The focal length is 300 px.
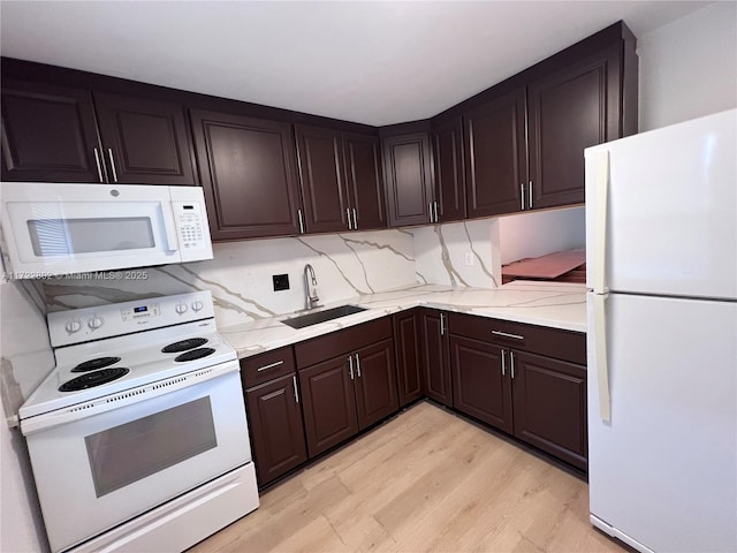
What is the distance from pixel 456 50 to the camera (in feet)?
4.84

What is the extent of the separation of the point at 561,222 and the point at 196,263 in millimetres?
4633

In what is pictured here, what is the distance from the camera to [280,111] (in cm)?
192

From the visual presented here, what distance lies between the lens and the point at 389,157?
242cm

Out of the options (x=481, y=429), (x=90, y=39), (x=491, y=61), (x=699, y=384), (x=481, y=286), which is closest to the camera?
(x=699, y=384)

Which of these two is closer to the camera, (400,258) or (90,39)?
(90,39)

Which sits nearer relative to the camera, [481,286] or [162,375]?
[162,375]

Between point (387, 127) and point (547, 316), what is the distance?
178 centimetres

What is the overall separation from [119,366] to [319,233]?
4.23 feet

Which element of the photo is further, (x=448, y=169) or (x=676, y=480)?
(x=448, y=169)

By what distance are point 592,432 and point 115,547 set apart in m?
2.02

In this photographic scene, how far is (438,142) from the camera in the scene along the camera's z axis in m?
2.29

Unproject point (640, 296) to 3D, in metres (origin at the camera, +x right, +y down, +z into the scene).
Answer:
(0.97, 0.07, 1.08)

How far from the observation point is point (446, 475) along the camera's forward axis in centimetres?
172

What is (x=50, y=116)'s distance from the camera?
131 cm

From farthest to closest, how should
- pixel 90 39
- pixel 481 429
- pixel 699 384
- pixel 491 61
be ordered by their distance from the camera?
1. pixel 481 429
2. pixel 491 61
3. pixel 90 39
4. pixel 699 384

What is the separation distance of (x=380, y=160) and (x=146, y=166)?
5.08 ft

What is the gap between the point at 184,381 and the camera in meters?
1.31

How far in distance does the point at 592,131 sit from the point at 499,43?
2.06ft

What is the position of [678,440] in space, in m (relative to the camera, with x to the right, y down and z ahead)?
(1.07, 0.56, 1.04)

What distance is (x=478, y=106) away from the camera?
6.47ft

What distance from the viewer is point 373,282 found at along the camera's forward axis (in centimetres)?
274

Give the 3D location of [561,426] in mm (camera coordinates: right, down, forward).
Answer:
(1023, 797, 1610)
